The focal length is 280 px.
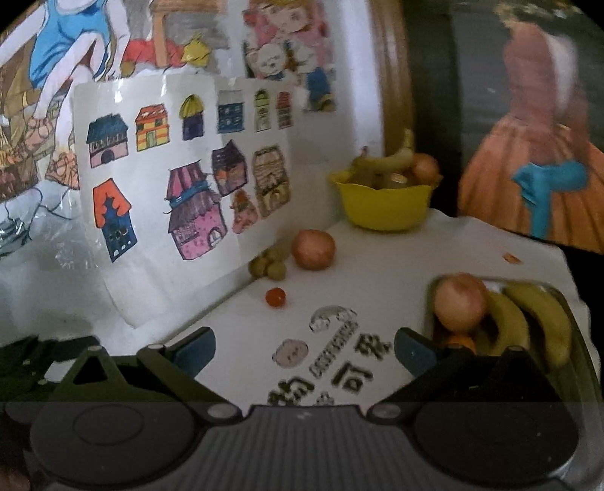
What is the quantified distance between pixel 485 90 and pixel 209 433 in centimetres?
85.9

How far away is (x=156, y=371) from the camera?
0.069 meters

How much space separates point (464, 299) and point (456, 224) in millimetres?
336

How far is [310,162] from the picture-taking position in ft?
1.590

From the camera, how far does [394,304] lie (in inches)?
13.01

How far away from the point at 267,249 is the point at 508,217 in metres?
0.704

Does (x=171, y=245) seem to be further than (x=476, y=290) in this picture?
Yes

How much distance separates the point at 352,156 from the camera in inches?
24.20

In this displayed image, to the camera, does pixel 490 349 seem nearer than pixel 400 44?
Yes

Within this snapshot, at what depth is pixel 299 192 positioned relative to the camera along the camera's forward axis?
472 millimetres

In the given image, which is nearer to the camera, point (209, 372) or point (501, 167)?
point (209, 372)

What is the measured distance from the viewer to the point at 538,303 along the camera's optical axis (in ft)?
0.778

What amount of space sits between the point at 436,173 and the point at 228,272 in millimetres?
396

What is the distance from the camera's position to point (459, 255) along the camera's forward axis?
416 millimetres

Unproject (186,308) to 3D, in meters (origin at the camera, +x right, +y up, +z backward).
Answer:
(-0.148, -0.060, -0.328)

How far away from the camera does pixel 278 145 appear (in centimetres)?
40.7

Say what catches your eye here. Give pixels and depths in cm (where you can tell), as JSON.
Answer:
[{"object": "white printed cloth", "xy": [340, 351], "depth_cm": 27.4}, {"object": "yellow bowl", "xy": [385, 204], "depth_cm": 45.3}, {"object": "small red tomato", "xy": [276, 297], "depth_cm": 34.4}, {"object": "metal tray", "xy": [566, 298]}, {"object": "loose apple", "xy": [314, 249], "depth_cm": 40.0}]

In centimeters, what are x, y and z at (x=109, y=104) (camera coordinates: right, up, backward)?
(-18.9, 15.2, -19.0)
